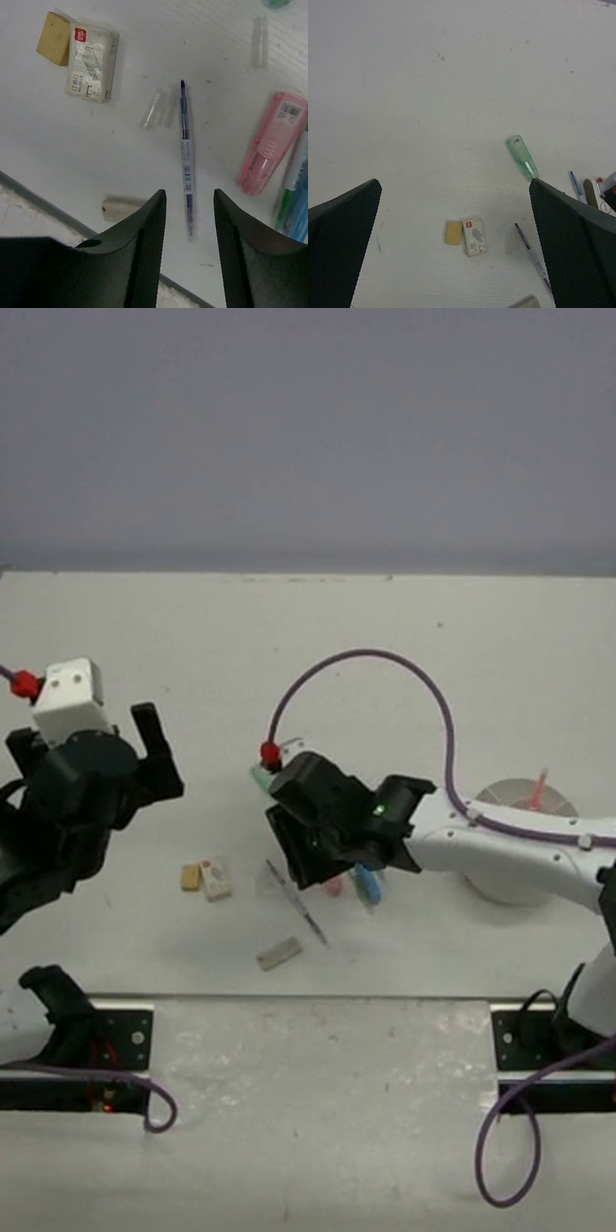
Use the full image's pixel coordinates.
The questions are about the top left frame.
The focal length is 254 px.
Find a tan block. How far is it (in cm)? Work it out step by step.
Position in the image: (52, 38)
Edges: (50, 60), (64, 18)
Span in pixels = sqrt((64 - 50)^2 + (60 - 18)^2) = 44 px
Physical span: about 3.3 cm
Depth = focal length * physical span / span in pixels = 254 * 3.3 / 44 = 19.0 cm
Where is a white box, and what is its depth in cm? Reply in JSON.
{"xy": [92, 63], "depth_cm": 18.6}
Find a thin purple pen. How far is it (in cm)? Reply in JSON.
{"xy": [186, 154], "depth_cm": 21.2}
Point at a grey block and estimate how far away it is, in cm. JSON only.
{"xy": [120, 205], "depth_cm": 23.2}
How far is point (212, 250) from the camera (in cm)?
24.1
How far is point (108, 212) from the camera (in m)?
0.234
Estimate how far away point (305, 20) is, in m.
0.168
